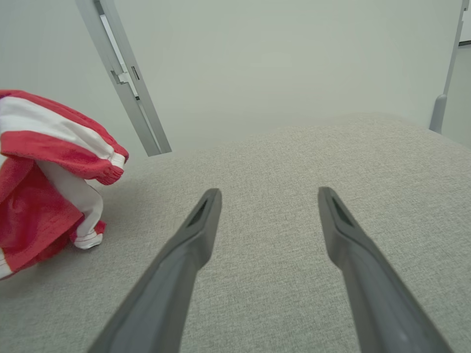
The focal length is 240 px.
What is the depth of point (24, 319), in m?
0.20
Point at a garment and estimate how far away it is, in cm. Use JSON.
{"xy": [29, 195], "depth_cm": 21.2}
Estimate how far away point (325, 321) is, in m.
0.17
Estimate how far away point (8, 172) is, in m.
0.19
